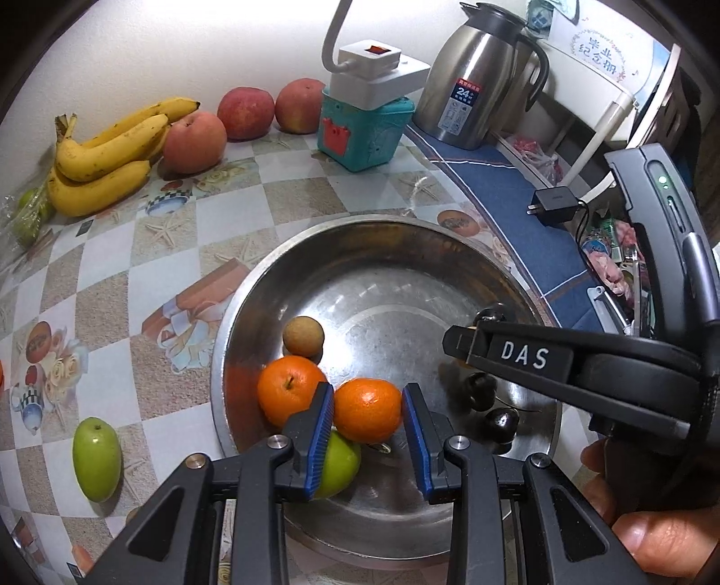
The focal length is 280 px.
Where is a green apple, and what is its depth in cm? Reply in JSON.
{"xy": [340, 464], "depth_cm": 11.8}
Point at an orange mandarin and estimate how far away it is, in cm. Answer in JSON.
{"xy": [367, 410], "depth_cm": 11.1}
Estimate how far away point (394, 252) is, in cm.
21.0
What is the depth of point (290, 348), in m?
0.159
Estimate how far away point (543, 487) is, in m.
0.052
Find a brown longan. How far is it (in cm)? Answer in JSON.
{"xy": [304, 335], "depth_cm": 15.8}
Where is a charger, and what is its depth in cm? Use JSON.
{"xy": [556, 204], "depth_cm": 29.5}
